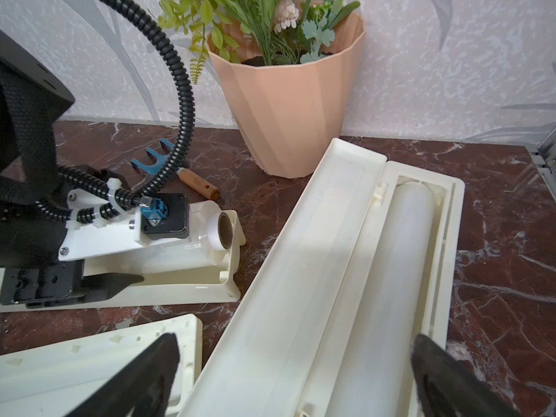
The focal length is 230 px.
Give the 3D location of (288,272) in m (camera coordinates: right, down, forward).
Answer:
(0.011, 0.058, 0.228)

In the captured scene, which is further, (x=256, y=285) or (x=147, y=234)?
(x=256, y=285)

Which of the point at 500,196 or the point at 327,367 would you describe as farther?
the point at 500,196

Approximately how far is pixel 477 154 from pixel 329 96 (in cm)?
30.5

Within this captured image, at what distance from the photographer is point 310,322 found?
0.203 m

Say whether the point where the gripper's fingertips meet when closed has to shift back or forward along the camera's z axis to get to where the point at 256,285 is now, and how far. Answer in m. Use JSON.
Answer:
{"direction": "forward", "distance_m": 0.126}

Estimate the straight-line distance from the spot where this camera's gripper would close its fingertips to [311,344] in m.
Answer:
0.115

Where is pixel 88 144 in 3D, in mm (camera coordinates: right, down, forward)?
(-406, -128, 530)

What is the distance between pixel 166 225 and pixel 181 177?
238 millimetres

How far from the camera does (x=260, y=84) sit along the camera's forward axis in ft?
0.851

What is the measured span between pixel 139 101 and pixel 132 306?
0.446m

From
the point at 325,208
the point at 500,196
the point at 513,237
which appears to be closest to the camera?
the point at 325,208

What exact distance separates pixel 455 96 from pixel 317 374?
46.5cm

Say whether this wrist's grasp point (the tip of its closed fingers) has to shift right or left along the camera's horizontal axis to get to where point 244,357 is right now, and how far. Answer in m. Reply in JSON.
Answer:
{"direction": "left", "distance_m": 0.033}

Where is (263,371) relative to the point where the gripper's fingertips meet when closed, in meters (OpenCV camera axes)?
(-0.017, 0.070, 0.091)

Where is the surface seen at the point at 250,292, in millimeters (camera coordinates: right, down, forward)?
(-24, 71, 215)

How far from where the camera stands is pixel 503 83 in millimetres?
359

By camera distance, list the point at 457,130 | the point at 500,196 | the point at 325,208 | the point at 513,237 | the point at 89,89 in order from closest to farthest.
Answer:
the point at 325,208 < the point at 513,237 < the point at 500,196 < the point at 457,130 < the point at 89,89

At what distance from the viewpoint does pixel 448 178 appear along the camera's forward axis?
0.891 ft

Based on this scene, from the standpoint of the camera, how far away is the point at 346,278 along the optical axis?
0.219 meters

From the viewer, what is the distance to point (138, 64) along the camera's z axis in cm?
49.4

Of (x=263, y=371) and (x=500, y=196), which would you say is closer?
(x=263, y=371)

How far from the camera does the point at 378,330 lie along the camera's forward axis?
204mm

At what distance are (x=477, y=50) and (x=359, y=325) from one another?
16.51 inches

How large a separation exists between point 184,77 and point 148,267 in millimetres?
192

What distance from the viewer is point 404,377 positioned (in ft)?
0.613

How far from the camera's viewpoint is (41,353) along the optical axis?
274mm
